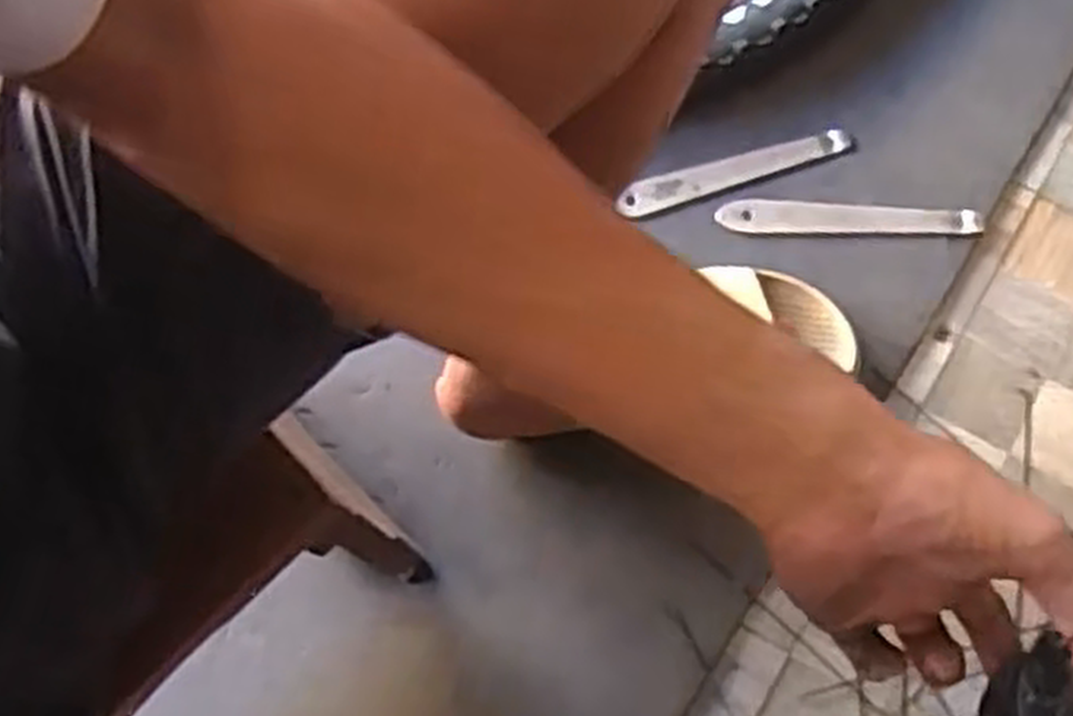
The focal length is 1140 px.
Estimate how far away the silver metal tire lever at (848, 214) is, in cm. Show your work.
Edge pixels: (714, 216), (982, 216)
Physical size ≈ 20.7 cm
Size in the image = 982 − 714 = 268 px
Distance = focal length × physical size / size in the image = 1140 × 20.7 / 268 = 88.1 cm
